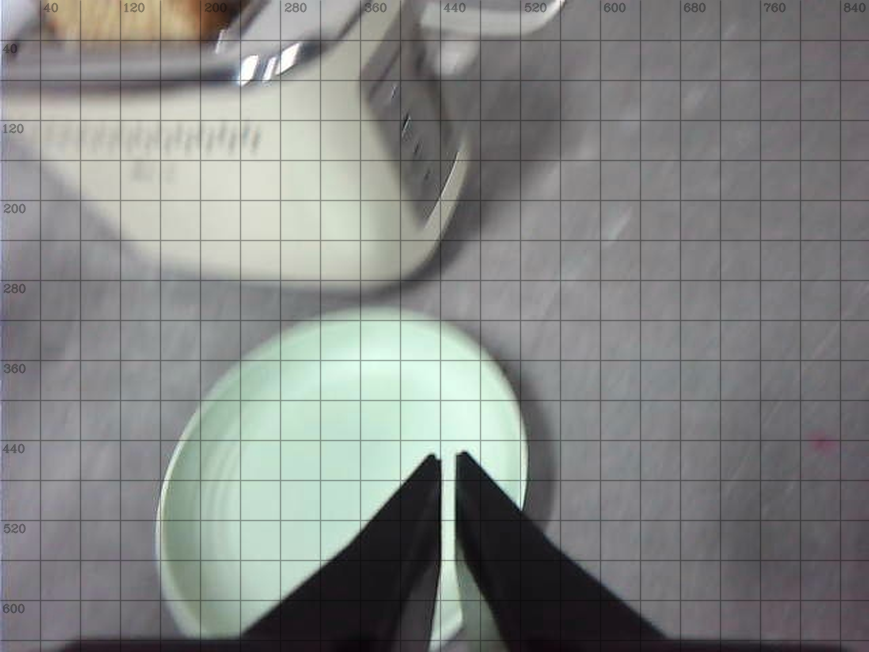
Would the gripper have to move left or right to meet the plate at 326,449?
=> Left
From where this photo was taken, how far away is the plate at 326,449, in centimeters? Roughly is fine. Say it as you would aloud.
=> Thirty-five centimetres
